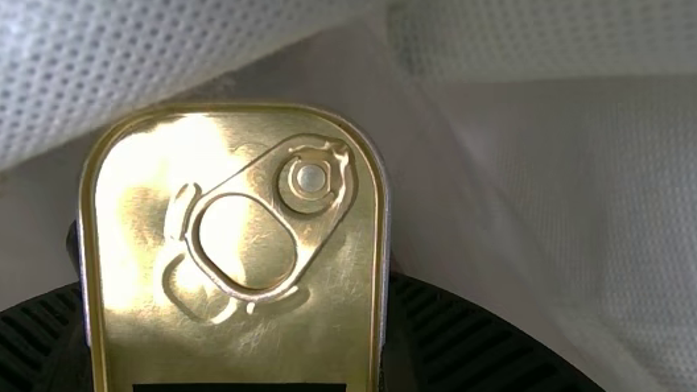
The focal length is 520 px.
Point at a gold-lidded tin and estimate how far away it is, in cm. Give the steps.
Location: (234, 218)
Edge pixels: (87, 335), (380, 335)
Size in the image = 380 - 87 = 293 px
Actual size ≈ 5.3 cm
Distance from the camera = focal length × actual size / size in the image = 520 × 5.3 / 293 = 9.4 cm
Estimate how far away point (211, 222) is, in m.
0.091
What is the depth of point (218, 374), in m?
0.094
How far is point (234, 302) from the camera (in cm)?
9.3
